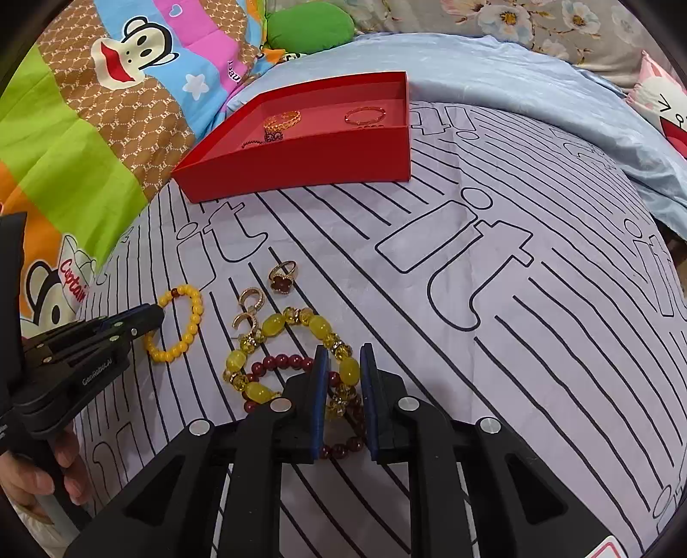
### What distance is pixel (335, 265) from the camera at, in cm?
approx. 17 centimetres

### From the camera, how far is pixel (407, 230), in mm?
approx. 171 millimetres

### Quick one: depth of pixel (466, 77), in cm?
approx. 29 centimetres

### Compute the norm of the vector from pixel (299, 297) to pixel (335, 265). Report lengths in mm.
approx. 30 millimetres

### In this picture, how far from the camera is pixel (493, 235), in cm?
approx. 16 centimetres

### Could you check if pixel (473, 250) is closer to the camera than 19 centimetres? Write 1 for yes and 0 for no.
1

